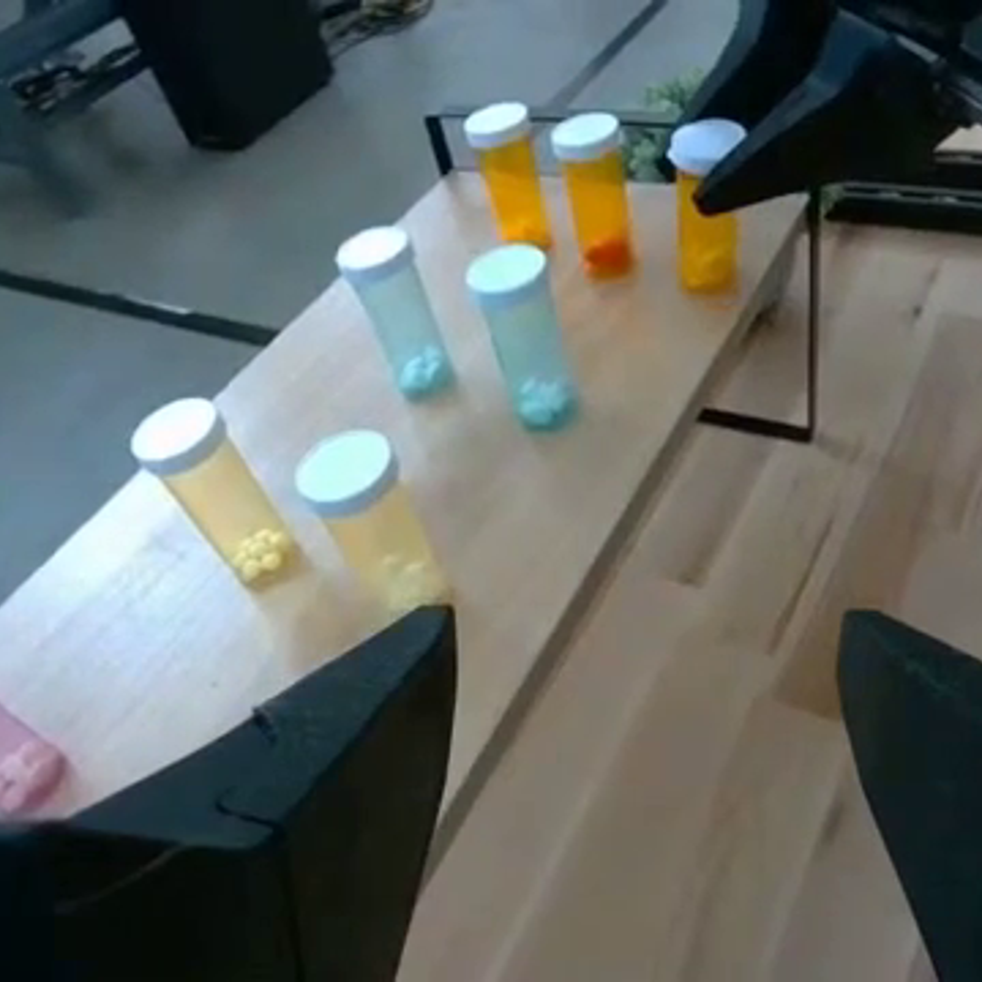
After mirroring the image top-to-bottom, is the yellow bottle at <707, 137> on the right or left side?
right

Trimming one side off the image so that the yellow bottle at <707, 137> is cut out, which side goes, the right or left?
right

